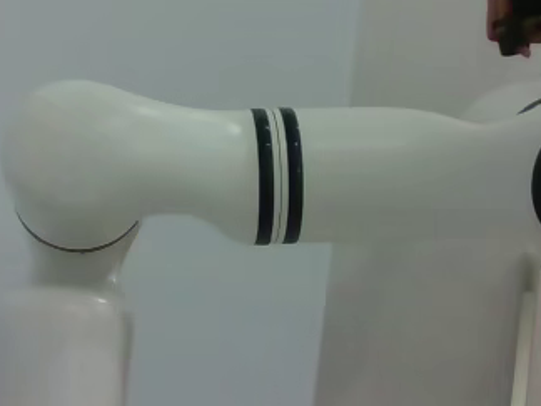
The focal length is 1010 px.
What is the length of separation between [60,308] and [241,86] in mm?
389

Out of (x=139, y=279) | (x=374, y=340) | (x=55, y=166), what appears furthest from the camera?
(x=374, y=340)

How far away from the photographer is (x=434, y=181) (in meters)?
0.535

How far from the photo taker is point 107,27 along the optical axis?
897 millimetres

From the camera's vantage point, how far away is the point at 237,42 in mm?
903

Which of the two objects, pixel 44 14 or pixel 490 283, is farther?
pixel 490 283

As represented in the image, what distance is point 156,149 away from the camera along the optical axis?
52.5cm

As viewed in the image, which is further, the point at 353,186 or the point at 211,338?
the point at 211,338

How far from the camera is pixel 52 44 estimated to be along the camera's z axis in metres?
0.894

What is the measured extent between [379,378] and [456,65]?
0.641 meters

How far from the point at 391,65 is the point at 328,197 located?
5.170 ft

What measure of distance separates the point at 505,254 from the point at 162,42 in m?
1.280

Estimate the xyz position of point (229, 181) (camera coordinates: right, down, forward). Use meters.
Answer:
(-0.021, -0.011, 0.531)

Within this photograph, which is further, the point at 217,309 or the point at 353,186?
the point at 217,309

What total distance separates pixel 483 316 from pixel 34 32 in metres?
1.338

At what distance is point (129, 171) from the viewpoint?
523 mm

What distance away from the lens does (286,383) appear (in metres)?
0.892

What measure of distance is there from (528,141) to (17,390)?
0.302m

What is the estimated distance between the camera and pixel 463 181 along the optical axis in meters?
0.535

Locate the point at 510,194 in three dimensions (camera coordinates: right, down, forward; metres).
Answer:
(0.123, -0.004, 0.536)

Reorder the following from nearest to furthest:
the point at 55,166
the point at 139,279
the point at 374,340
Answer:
the point at 55,166
the point at 139,279
the point at 374,340

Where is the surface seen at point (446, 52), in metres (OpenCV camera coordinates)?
(0.354, -0.304, 2.074)

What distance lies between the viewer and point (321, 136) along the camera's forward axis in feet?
1.765
